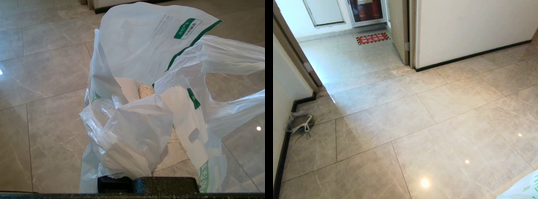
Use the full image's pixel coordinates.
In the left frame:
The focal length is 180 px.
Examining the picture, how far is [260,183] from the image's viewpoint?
0.773 meters

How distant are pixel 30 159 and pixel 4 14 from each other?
1383 mm

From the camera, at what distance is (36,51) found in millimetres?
1205

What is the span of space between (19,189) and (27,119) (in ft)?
1.095

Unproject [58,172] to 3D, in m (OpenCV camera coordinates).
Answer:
(-0.306, 0.297, 0.731)

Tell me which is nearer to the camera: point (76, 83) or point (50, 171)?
point (50, 171)

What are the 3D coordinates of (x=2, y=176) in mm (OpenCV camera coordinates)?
(-527, 310, 706)

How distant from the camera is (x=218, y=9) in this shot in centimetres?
168.2

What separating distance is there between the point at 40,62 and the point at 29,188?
753 mm

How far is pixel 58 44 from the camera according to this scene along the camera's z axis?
1256 millimetres

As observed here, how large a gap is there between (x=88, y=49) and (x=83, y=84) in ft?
1.070

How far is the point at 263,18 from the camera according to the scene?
1628 millimetres

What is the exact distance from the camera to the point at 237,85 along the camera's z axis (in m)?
1.102

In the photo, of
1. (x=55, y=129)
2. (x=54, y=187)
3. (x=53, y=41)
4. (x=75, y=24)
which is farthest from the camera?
(x=75, y=24)

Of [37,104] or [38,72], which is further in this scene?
[38,72]

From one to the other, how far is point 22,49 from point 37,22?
35.0 centimetres

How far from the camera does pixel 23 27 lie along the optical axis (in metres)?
1.366

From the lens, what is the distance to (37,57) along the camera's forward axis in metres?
1.159

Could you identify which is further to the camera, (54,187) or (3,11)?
(3,11)

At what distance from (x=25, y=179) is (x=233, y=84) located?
116.4cm

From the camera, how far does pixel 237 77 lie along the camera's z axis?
1.104 metres

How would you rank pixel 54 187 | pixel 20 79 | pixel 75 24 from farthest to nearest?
pixel 75 24
pixel 20 79
pixel 54 187

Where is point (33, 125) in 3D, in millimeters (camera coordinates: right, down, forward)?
(-480, 124, 858)
